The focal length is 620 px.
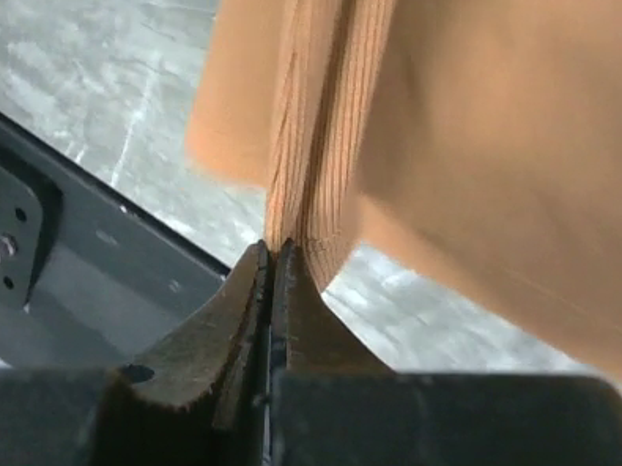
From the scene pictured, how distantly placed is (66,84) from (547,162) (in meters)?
0.165

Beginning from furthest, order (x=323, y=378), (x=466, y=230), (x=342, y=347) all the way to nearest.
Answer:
(x=466, y=230)
(x=342, y=347)
(x=323, y=378)

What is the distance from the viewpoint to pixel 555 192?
159mm

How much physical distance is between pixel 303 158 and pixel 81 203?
12.5 cm

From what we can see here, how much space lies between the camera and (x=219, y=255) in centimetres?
22.5

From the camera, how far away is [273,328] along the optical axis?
97 millimetres

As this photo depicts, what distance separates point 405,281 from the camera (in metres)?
0.198

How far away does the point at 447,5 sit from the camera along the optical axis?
15.0 cm

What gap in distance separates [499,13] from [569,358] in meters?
0.102

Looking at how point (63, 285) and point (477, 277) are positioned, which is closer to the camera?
point (477, 277)

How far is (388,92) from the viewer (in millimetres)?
163

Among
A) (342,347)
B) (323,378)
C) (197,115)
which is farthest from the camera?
(197,115)

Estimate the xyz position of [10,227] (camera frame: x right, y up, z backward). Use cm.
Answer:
(-12.4, 0.2, -25.1)

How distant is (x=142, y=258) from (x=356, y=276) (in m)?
0.088

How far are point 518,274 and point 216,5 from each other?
117 millimetres

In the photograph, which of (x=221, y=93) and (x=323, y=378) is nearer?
(x=323, y=378)

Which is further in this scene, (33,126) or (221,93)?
(33,126)

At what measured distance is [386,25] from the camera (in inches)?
5.87

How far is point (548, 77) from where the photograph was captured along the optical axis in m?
0.148

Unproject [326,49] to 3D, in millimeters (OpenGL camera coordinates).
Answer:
(4, 44, -147)

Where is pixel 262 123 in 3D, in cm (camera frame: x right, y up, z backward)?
(-1.5, 3.3, -18.7)

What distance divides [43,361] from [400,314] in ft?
0.597

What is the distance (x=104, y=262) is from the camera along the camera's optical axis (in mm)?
249
